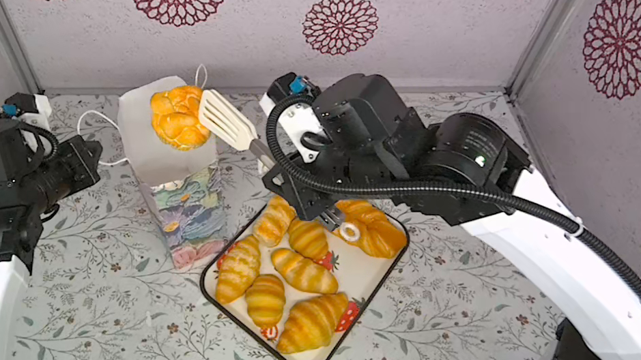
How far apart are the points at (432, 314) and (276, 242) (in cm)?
30.1
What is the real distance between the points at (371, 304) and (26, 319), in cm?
60.8
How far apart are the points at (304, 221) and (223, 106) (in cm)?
18.4
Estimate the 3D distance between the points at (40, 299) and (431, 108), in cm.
93.4
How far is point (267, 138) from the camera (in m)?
0.470
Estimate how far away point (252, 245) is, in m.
0.947
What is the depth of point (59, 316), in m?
0.894
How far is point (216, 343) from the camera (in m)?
0.865
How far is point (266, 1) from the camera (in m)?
1.103
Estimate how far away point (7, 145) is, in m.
0.554
